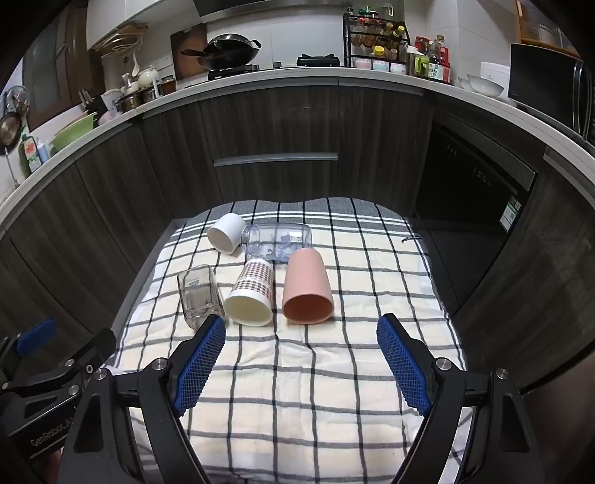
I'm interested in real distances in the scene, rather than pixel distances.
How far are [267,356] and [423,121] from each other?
40.25 inches

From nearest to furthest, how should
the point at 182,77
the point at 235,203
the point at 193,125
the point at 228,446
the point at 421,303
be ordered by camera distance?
the point at 228,446 < the point at 421,303 < the point at 235,203 < the point at 193,125 < the point at 182,77

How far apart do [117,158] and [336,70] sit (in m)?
1.007

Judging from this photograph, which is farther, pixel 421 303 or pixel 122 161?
pixel 122 161

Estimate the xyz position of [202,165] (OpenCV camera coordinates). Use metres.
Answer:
(-0.490, -0.445, 1.003)

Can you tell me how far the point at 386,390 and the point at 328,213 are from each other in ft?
1.307

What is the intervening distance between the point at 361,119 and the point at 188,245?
2.655 feet

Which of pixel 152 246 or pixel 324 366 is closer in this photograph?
pixel 324 366

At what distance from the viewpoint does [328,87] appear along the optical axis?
0.719 m

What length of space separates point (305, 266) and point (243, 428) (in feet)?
0.819

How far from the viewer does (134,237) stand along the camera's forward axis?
919 millimetres

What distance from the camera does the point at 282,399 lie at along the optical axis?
0.846ft

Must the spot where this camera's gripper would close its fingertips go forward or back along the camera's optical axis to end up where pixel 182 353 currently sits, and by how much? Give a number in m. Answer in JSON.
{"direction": "back", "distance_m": 0.053}

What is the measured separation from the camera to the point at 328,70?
0.653 m

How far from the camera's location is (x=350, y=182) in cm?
103.3

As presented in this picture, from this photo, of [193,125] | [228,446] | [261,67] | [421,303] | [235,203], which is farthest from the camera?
[193,125]

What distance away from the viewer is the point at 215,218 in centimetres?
54.8

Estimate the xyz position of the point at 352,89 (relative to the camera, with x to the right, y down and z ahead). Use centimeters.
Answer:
(20.4, -65.4, 71.3)

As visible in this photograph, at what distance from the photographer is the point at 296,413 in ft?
0.795

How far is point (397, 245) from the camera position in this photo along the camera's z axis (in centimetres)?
44.6

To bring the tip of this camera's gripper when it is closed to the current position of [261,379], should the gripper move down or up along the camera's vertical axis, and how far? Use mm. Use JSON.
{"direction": "down", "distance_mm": 134}

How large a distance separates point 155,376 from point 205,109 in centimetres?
106.4

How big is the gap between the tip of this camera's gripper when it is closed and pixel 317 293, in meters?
0.168

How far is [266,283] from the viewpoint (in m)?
0.341

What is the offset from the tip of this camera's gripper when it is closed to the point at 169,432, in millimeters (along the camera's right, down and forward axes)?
(-39, 14, -87)

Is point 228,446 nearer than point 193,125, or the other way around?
point 228,446

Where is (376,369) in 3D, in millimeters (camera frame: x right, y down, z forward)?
(106, 159, 279)
